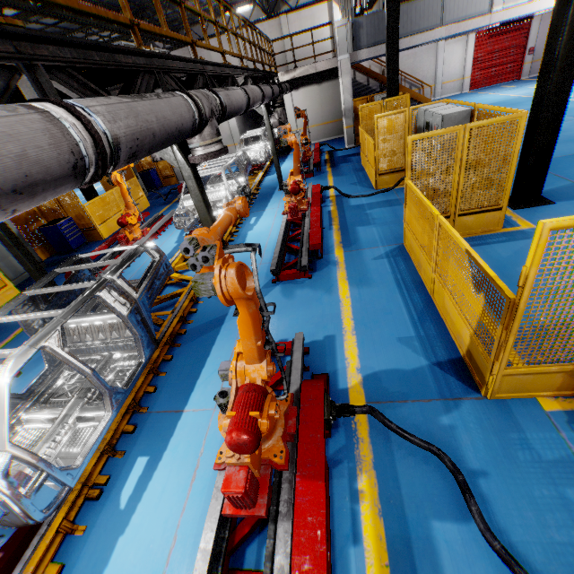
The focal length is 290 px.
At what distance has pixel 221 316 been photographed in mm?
5871

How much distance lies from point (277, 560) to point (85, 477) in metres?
2.59

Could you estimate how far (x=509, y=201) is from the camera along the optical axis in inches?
278

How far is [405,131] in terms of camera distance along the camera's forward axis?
8.78 metres

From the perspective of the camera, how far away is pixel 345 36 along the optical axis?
13.5 metres

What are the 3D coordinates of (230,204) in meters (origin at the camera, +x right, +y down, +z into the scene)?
(-0.68, -0.99, 3.41)

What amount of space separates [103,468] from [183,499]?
1.32 metres

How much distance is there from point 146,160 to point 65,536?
62.8ft

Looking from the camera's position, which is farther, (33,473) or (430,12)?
(430,12)

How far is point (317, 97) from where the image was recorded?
18.3 metres

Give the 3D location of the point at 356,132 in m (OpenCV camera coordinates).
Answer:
(3.86, -8.59, 15.93)

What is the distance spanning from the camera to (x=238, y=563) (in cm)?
268

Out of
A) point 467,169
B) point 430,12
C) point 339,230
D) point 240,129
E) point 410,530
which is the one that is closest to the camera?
point 410,530

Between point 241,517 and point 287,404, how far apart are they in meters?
1.18

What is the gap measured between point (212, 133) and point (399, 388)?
4235 mm

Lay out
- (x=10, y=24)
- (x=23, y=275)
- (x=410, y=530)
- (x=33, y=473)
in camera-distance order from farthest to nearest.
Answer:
1. (x=23, y=275)
2. (x=33, y=473)
3. (x=410, y=530)
4. (x=10, y=24)

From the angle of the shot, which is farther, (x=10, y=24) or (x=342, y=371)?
(x=342, y=371)

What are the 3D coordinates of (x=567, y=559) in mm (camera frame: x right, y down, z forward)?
(2220, 2156, 2273)

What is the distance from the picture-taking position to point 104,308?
17.2 feet

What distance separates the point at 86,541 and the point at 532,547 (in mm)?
4287

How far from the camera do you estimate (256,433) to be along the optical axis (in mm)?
2447

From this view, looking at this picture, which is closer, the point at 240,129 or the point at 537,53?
the point at 240,129

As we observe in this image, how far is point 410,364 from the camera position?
401cm
